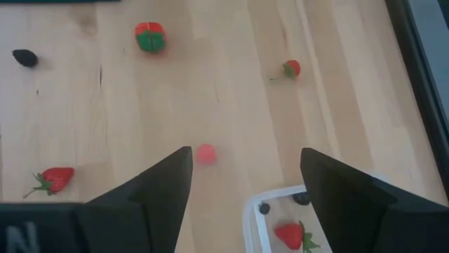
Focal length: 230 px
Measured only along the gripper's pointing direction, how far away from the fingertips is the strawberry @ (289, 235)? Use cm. 14.2
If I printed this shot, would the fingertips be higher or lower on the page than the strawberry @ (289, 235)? higher
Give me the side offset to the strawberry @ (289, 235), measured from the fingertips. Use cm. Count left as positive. -7.9
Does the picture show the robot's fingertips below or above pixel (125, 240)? above
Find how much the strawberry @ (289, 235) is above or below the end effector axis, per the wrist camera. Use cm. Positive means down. 19.4
